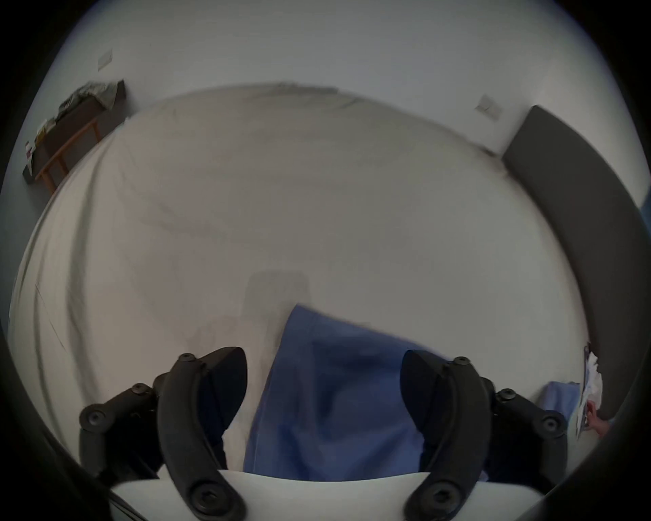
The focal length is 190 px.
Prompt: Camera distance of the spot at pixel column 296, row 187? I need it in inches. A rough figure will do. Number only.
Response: 8

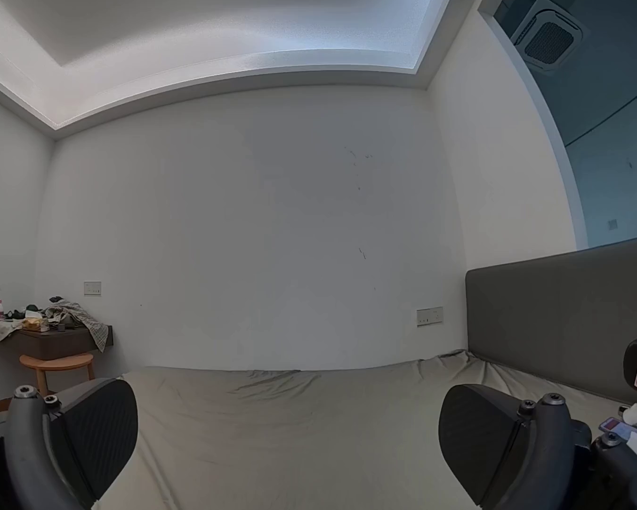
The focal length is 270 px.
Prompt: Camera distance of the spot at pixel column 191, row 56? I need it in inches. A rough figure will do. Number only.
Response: 60

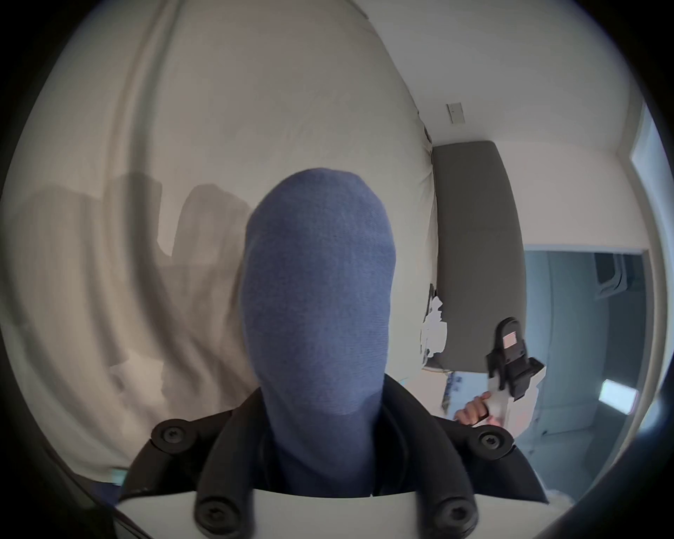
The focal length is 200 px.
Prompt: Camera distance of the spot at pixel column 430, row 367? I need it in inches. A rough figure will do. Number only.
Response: 34

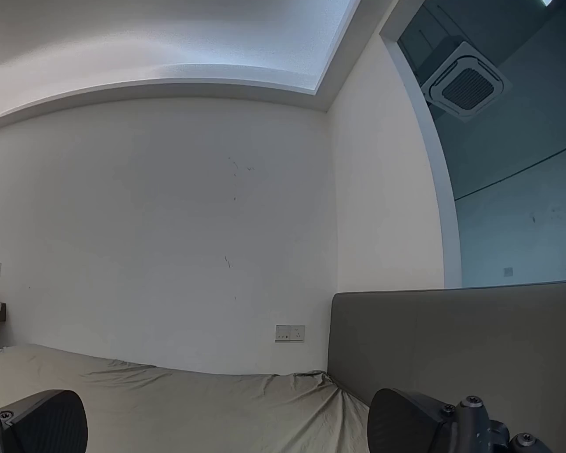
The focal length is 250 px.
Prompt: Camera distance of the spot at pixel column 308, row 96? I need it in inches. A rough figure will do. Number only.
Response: 69

